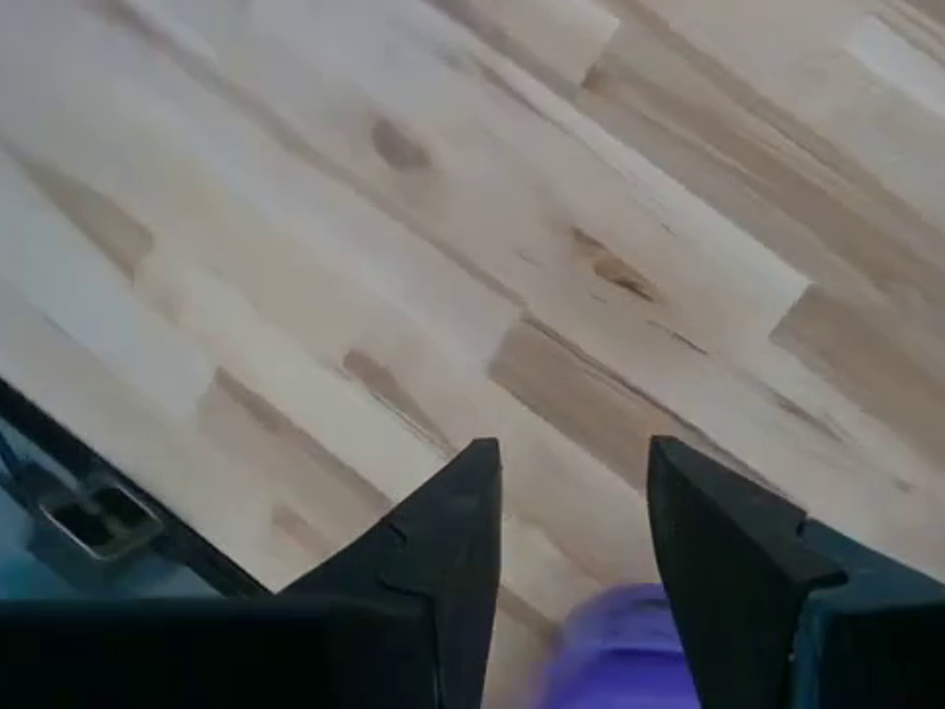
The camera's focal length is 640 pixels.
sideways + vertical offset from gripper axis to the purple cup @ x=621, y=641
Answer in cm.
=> 2.9 to the right, 14.9 down
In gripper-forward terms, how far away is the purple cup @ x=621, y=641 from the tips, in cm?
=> 11.1
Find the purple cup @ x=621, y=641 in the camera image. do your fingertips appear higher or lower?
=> higher
